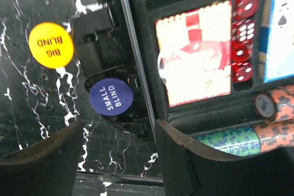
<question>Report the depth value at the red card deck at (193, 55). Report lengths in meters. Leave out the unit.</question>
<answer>0.165</answer>
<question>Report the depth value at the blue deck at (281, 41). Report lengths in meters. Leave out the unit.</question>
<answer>0.166</answer>
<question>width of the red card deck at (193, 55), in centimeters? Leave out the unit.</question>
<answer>6.7</answer>
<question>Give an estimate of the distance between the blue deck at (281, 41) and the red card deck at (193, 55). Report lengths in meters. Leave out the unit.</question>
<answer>0.086</answer>
